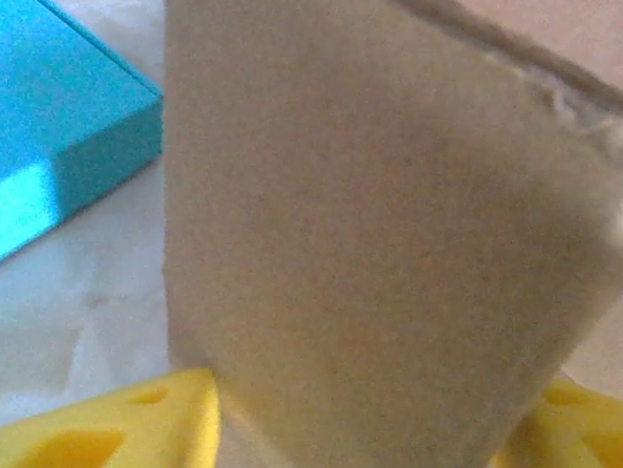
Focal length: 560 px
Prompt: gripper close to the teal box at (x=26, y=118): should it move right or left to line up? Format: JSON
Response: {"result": "left"}

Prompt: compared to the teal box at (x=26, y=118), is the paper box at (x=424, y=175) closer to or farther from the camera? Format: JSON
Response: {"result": "closer"}

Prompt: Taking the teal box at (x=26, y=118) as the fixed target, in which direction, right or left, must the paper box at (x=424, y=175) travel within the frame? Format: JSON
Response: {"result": "left"}

